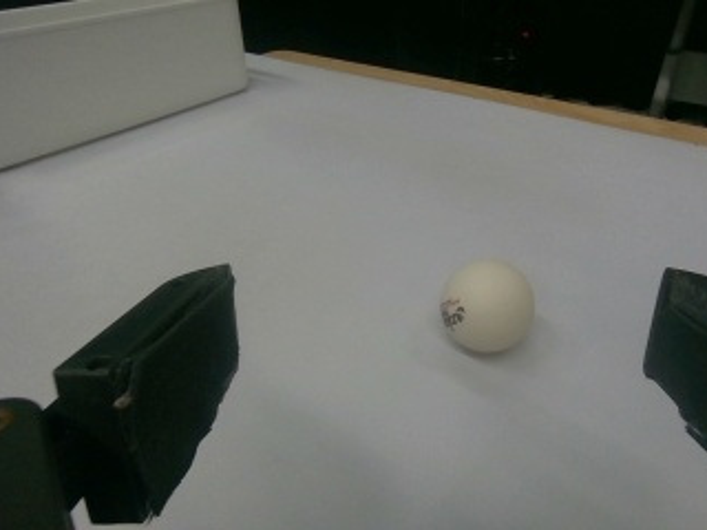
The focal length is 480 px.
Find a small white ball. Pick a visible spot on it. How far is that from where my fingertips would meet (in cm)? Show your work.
Where the fingertips would meet: at (430, 292), depth ≈ 11.2 cm
Small white ball: at (489, 308), depth ≈ 19.2 cm
Ahead = object depth − fingertip depth = 19.2 − 11.2 = 8.0 cm
Right of the fingertips ≈ 3.0 cm
Down from the fingertips ≈ 1.1 cm
Straight-line distance = √(ahead² + right² + down²) = √(8.0² + 3.0² + 1.1²) = 8.6 cm
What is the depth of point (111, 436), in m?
0.061
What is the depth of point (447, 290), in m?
0.206
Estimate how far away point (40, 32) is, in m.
0.355
